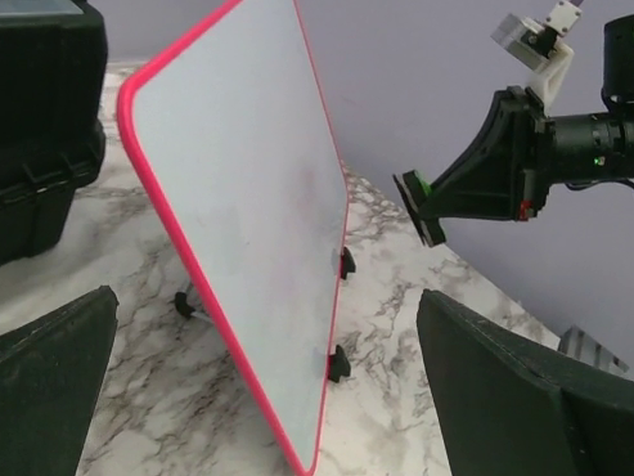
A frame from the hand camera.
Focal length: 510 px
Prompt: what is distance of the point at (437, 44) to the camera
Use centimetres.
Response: around 72.7 centimetres

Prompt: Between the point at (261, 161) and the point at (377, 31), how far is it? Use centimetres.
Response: around 48.7 centimetres

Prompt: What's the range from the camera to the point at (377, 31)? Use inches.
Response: around 30.0 inches

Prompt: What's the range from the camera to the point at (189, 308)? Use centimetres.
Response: around 44.5 centimetres

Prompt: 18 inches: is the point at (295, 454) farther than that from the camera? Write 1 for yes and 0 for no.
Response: 0

